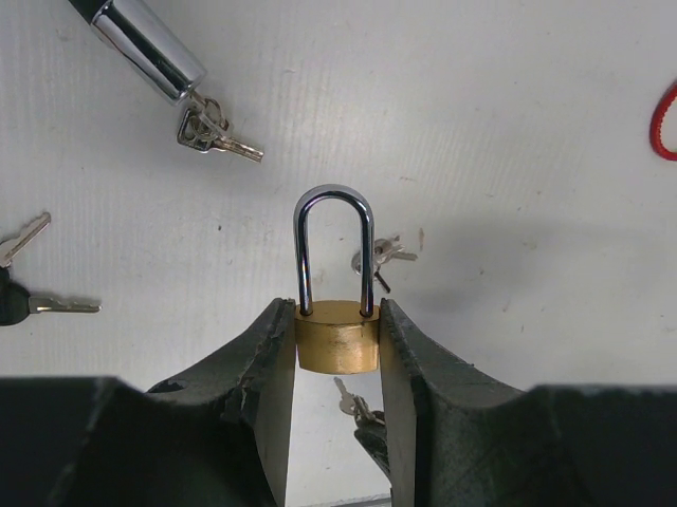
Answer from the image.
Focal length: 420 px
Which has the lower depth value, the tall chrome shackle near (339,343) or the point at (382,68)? The tall chrome shackle near (339,343)
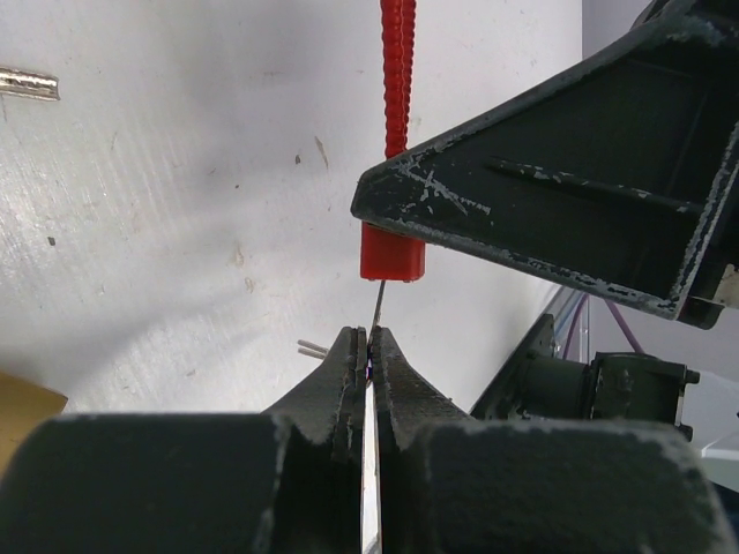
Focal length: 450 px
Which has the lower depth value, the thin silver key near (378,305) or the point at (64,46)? The point at (64,46)
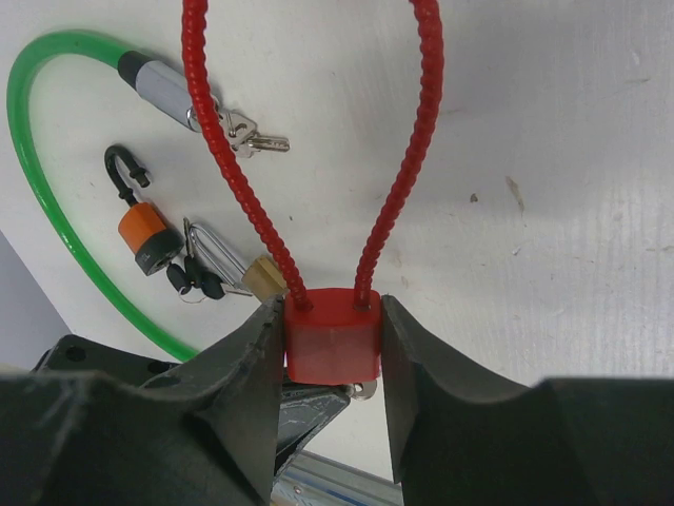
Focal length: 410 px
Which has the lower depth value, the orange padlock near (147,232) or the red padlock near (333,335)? The red padlock
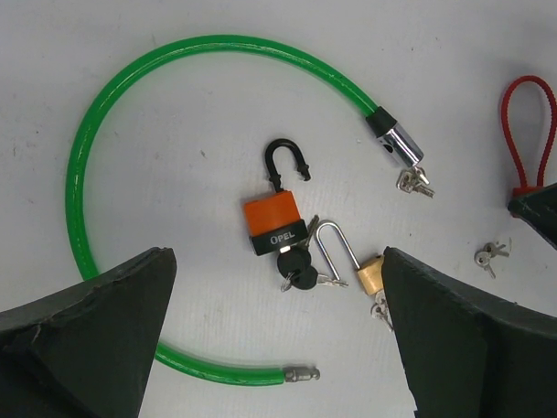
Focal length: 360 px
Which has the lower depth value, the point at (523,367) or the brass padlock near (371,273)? The point at (523,367)
